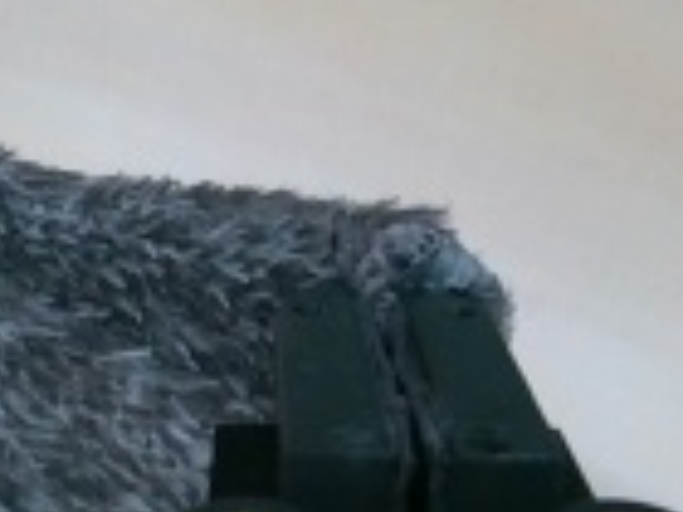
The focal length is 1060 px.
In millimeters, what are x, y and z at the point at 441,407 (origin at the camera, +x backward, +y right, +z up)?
(-87, 8, -12)

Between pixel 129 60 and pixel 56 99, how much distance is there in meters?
0.022

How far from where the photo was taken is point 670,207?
0.252 metres

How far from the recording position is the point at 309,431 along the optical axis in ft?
0.274

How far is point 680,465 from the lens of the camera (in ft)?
0.711

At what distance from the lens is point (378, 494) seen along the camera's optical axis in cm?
8.1

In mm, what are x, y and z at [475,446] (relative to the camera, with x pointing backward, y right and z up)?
(-82, 10, -15)

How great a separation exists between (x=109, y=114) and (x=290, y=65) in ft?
0.156

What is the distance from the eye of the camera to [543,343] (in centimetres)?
23.1

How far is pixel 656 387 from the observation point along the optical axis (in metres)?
0.226

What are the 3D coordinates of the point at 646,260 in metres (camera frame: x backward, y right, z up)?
(-0.243, 0.068, -0.001)

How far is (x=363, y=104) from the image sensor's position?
0.267 meters

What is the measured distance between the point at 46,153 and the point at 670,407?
0.506ft

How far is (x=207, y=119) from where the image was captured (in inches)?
10.38

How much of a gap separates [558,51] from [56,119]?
5.08 inches

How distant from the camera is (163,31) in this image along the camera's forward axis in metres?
0.280
